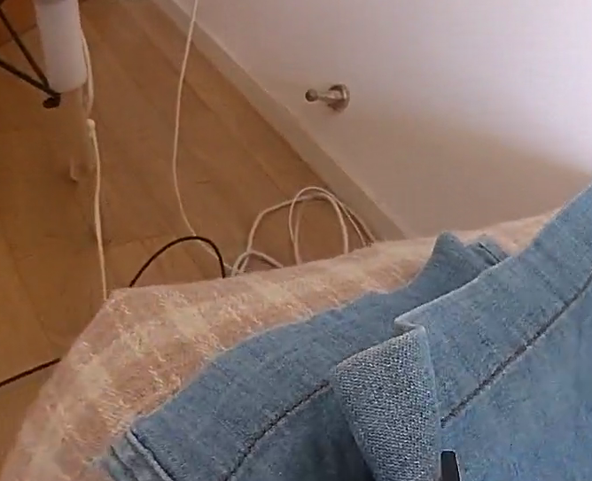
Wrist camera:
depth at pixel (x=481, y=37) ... 72 centimetres
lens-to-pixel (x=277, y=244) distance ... 82 centimetres
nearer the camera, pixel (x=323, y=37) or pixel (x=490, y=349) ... Pixel (x=490, y=349)
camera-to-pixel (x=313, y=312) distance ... 20 centimetres
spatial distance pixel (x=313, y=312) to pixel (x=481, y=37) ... 66 centimetres
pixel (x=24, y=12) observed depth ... 97 centimetres
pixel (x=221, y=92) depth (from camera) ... 109 centimetres
